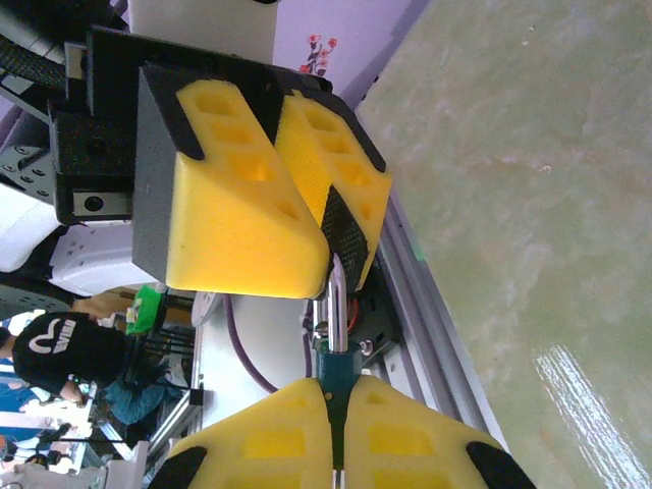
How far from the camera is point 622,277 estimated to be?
207 millimetres

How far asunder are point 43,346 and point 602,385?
2.541 meters

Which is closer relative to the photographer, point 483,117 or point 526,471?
point 526,471

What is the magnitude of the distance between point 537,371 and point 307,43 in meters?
0.503

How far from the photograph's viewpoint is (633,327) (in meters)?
0.196

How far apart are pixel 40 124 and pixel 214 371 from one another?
602 millimetres

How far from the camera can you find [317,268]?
0.088 m

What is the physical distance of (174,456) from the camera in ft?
0.200

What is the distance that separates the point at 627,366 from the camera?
0.194 m

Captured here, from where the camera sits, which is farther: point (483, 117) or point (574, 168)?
point (483, 117)

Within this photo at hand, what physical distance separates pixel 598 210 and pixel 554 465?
0.469 feet

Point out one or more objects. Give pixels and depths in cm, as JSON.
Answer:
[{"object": "teal lock", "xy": [333, 369], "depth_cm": 8.5}]

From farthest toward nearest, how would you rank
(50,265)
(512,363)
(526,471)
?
(50,265)
(512,363)
(526,471)

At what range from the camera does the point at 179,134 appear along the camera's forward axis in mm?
87

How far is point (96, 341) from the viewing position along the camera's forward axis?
2.275 m

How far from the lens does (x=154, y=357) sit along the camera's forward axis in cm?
256.8

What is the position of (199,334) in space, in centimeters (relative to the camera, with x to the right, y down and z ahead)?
(-29.5, 20.3, 89.9)

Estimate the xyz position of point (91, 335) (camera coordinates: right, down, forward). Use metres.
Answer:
(-1.366, 0.520, 2.259)
